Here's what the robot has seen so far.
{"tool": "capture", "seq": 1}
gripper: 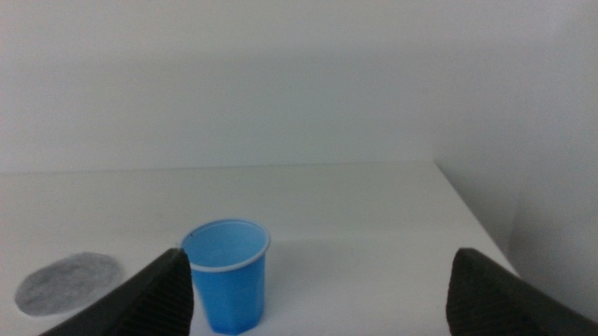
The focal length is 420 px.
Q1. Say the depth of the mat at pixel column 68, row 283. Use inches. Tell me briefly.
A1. The camera is 16.3 in from the mat at pixel column 68, row 283.

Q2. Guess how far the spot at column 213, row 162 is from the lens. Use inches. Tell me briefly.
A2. 25.9 in from the camera.

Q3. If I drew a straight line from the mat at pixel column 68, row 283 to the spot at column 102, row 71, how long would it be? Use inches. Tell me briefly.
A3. About 12.3 in apart.

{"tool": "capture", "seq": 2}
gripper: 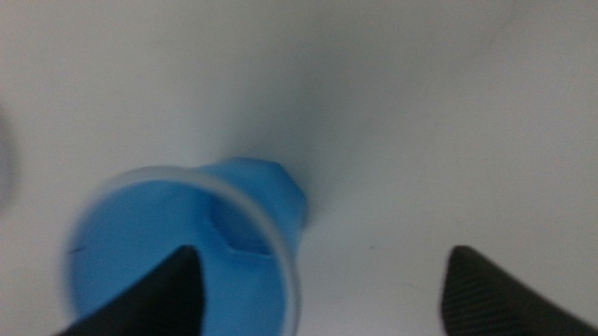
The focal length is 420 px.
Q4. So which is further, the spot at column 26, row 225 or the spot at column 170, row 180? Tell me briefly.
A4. The spot at column 26, row 225, by depth.

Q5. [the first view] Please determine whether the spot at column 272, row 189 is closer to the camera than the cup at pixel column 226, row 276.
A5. No

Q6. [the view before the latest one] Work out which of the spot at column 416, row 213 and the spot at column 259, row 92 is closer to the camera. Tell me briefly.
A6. The spot at column 416, row 213, it seems.

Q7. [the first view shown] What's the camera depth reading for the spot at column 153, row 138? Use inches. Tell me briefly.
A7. About 25.1 in.

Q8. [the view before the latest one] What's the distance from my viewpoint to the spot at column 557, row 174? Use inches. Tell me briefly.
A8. 23.6 in from the camera.

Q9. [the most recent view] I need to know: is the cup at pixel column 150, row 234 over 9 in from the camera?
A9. No

